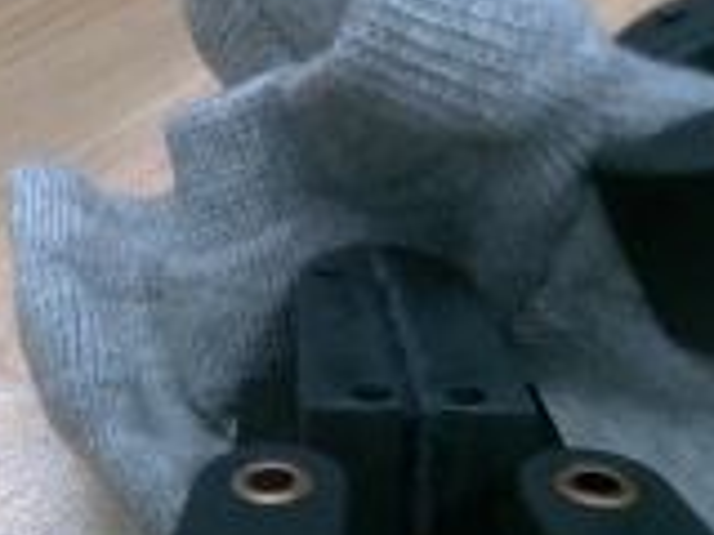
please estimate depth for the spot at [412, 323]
Roughly 8 cm.

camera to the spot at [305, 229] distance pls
Roughly 9 cm.

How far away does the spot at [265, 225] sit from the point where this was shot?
Roughly 9 cm.

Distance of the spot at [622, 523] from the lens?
Roughly 6 cm.

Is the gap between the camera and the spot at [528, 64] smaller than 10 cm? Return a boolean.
True

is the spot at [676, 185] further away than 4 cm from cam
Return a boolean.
True

